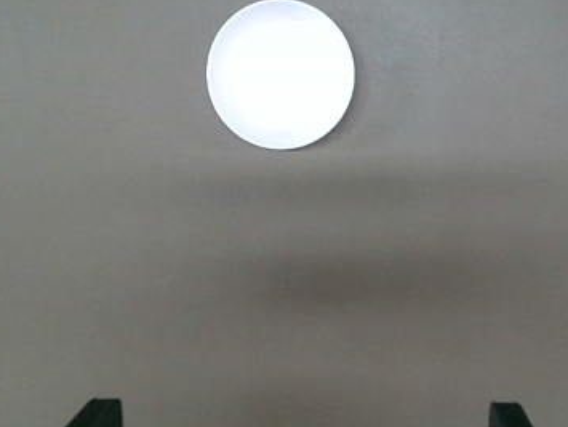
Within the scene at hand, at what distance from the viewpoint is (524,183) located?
0.519 meters

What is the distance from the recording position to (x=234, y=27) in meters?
0.500

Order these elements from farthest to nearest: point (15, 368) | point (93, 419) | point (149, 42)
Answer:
point (15, 368)
point (149, 42)
point (93, 419)

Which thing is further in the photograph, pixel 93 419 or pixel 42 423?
pixel 42 423

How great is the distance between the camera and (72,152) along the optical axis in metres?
0.567

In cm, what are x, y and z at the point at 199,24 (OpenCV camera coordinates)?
(-7.2, -16.2, 53.1)

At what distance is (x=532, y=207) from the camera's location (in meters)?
0.522

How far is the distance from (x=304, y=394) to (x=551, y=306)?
238mm

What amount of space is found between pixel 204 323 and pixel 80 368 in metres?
0.127

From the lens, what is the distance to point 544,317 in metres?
0.540

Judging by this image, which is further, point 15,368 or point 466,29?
point 15,368

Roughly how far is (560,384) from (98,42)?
1.679ft

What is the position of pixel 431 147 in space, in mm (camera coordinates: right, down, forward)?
(127, -57, 525)

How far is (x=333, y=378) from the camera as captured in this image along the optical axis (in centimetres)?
57.7

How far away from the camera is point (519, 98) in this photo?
50.5 centimetres

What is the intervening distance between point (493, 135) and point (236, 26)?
234mm

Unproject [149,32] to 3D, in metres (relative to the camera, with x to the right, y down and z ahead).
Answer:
(-0.114, -0.156, 0.538)

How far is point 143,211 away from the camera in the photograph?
57.0 centimetres

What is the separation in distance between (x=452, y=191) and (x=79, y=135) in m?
0.331

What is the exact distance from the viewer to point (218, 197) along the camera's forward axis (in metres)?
0.559

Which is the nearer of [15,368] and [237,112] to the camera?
[237,112]

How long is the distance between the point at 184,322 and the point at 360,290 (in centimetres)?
16.4

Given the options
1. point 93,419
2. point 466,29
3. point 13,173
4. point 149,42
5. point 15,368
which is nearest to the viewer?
point 93,419
